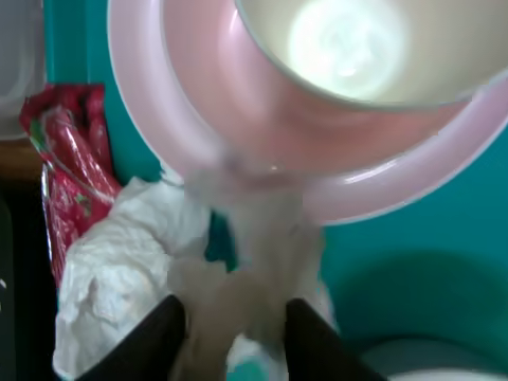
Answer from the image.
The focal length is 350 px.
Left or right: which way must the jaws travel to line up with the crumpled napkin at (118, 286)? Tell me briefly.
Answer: I'd say left.
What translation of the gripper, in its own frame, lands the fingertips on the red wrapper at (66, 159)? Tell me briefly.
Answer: Looks like 8.2 centimeters left, 1.3 centimeters up and 8.6 centimeters forward.
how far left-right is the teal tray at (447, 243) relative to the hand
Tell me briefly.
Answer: 10.0 centimeters right to line up with the teal tray at (447, 243).
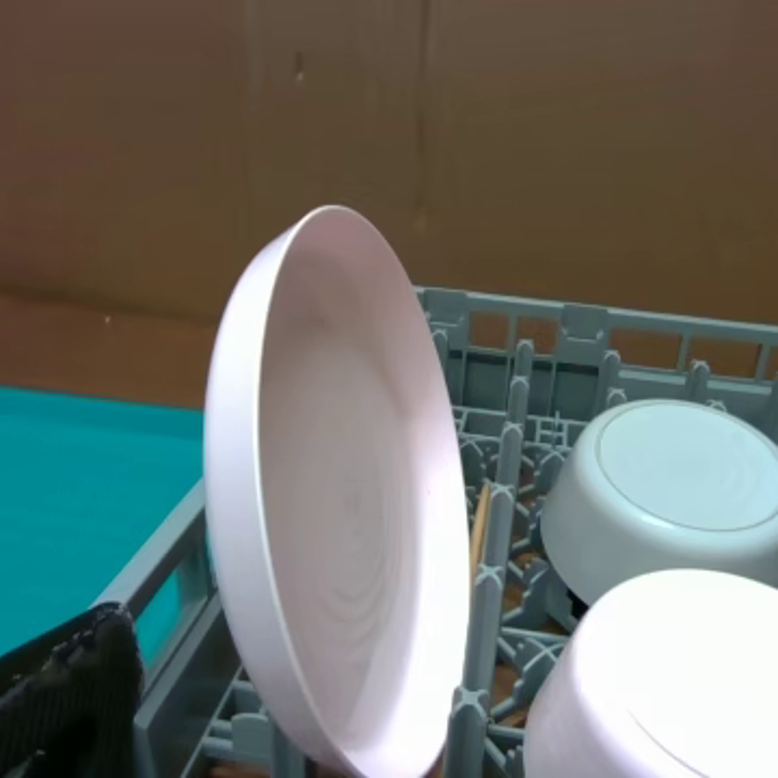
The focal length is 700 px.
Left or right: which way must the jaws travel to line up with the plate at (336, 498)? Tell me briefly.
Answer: I'd say left.
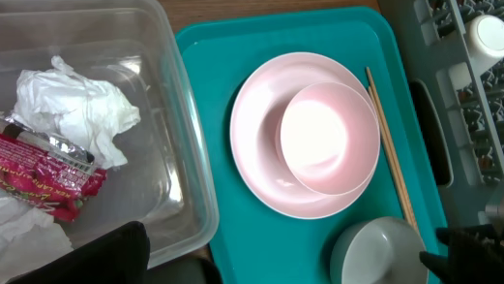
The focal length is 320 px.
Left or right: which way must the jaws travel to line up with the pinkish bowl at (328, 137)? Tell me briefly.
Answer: I'd say right.
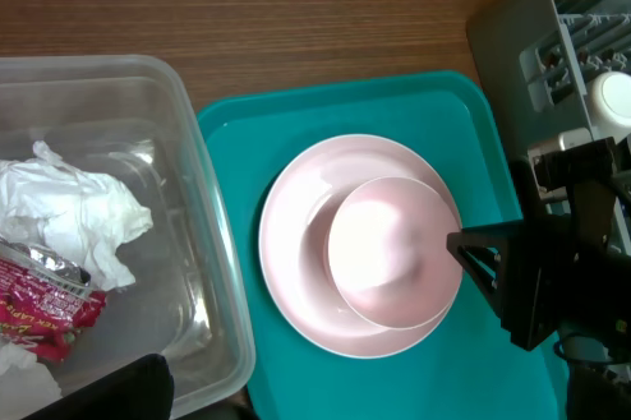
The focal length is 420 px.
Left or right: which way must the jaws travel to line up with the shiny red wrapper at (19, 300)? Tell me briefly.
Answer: I'd say left.
